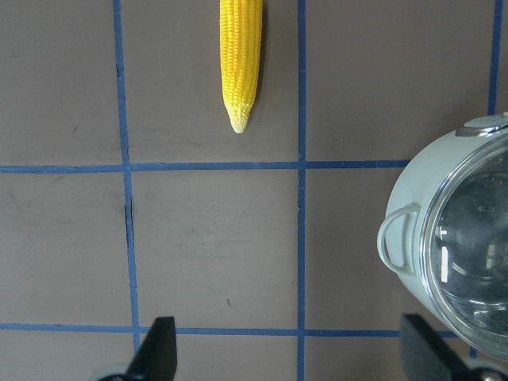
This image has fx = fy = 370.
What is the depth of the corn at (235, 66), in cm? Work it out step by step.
Real size ≈ 4.6 cm
Endpoints: (221, 66), (258, 66)
Size in the image = 258 − 221 = 37 px
Depth = focal length × real size ÷ size in the image = 370 × 4.6 ÷ 37 = 46.0 cm
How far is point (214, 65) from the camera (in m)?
0.483
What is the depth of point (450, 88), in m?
0.466
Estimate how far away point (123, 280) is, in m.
0.529
